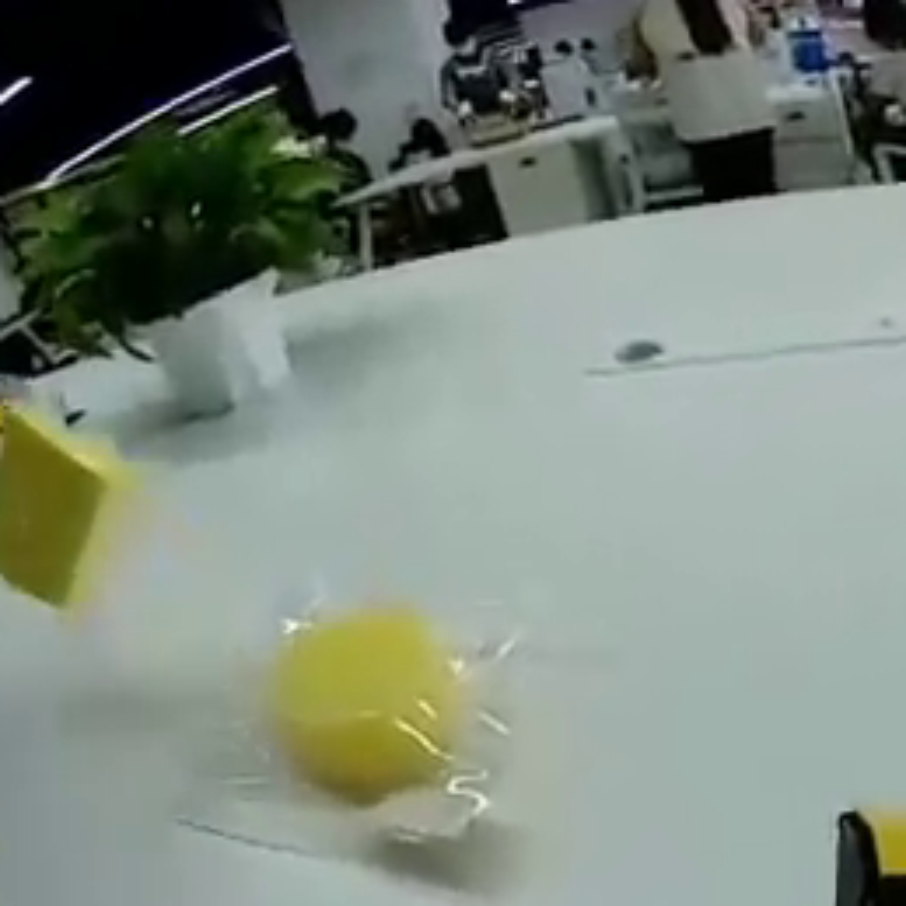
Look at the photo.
Prompt: Any idea how wide the round yellow block at (369, 701) is?
Response: It's about 7.8 cm across.

Prompt: The flatter yellow-green block at (57, 491) and the potted plant: which of them is farther from the lens?
Response: Probably the potted plant.

Prompt: What's the camera's distance to the round yellow block at (369, 701)?
Response: Close to 28.1 cm.

